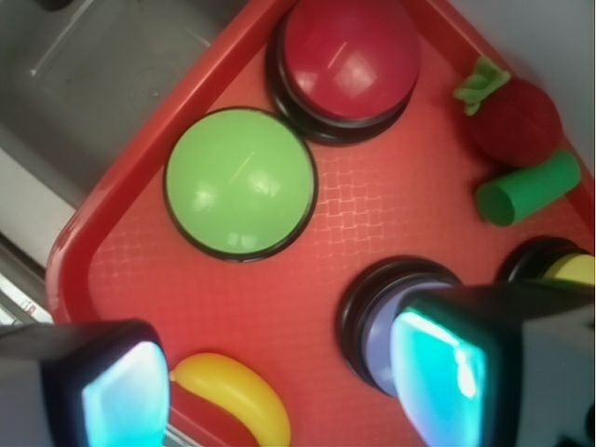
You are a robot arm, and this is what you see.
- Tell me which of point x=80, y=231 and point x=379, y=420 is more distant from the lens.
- Point x=379, y=420
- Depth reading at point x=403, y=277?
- About 16.6cm
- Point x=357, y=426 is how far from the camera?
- About 19.7cm
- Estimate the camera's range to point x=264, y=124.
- About 14.5cm
